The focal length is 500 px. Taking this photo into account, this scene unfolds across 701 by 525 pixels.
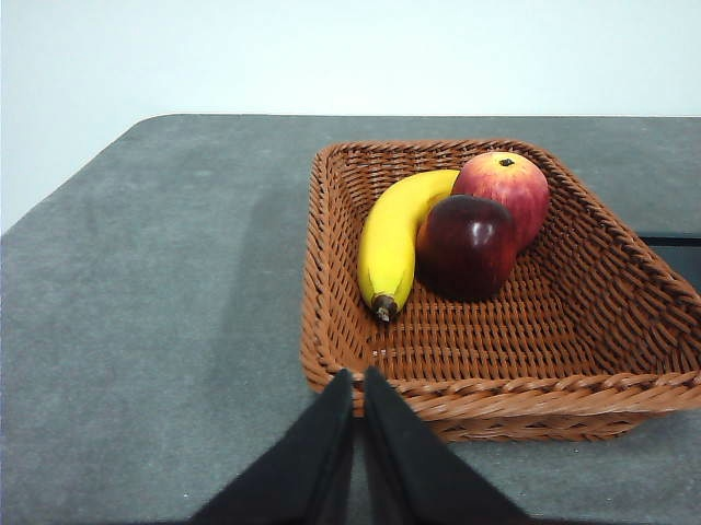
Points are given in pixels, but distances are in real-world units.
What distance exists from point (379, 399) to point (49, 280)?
0.338 meters

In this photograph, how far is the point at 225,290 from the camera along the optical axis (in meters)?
0.347

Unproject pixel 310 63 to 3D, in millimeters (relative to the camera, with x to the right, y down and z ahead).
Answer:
(-63, -260, 650)

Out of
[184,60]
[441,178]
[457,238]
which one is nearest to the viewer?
[457,238]

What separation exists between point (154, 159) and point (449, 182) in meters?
0.350

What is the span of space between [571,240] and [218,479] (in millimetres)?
256

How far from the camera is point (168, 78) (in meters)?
0.657

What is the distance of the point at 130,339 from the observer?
0.303 metres

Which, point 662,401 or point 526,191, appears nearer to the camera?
point 662,401

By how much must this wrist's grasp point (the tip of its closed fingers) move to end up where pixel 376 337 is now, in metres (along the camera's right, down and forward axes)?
(0.009, 0.014, 0.169)

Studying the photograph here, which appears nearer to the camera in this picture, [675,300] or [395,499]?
[395,499]

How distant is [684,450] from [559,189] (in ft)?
0.614

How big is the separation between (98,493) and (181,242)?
0.219m

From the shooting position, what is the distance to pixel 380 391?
10.6 cm

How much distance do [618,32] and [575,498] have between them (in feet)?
2.026

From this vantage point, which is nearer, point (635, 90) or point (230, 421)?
point (230, 421)

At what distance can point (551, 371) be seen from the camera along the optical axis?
0.898 feet

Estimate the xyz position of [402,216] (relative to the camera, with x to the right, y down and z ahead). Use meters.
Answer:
(0.030, -0.032, 0.335)

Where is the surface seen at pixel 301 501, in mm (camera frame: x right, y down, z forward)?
(-8, 34, 70)

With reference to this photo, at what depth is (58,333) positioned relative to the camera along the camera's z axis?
0.308 metres

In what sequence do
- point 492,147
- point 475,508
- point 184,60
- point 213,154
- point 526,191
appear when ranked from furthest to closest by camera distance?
point 184,60 > point 213,154 > point 492,147 > point 526,191 > point 475,508

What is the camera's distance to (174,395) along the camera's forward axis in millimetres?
268

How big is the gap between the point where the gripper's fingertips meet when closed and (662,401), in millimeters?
139

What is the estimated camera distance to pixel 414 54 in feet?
2.117

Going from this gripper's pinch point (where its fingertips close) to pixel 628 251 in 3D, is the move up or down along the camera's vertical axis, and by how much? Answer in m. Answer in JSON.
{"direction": "up", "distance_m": 0.036}

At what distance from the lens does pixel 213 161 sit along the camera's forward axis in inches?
21.64

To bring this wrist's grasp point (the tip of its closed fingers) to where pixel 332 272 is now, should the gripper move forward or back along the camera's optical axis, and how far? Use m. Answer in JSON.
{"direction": "forward", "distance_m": 0.141}
